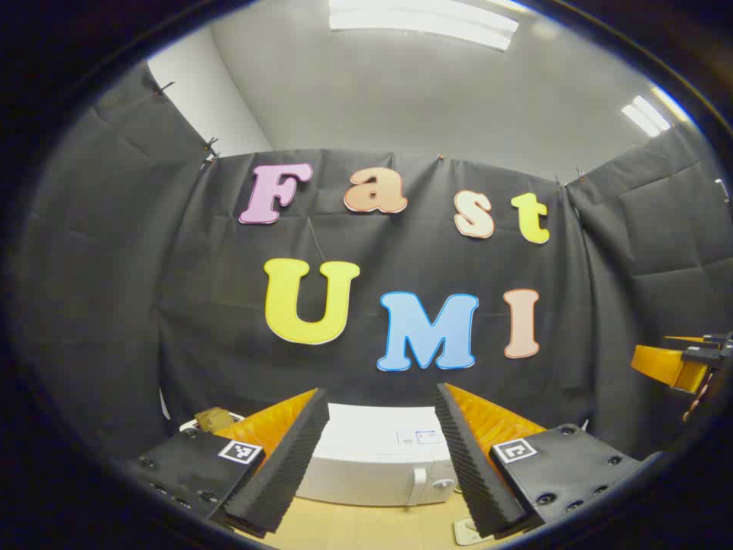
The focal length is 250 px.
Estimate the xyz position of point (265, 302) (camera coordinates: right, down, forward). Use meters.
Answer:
(-0.355, 0.109, 0.795)

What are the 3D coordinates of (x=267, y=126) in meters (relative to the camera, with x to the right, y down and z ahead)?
(-1.094, -1.819, 2.006)

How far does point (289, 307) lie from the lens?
0.79 metres

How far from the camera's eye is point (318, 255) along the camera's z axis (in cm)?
85.1

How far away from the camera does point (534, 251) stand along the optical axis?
34.22 inches

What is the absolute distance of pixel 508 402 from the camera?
0.70 m

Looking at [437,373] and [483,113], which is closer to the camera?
[437,373]

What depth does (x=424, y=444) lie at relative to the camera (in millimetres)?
386

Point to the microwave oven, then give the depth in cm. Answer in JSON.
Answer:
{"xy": [374, 458], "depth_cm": 33.7}

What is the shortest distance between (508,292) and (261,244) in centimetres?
96.2

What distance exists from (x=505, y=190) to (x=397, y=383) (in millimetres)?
1082

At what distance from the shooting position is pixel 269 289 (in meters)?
0.80

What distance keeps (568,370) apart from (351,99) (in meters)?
2.72

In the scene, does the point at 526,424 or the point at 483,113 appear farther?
the point at 483,113

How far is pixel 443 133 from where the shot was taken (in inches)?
74.55

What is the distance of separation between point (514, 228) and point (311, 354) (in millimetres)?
1000

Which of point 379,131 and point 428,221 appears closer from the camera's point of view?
point 428,221

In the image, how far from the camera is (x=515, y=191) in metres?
0.98
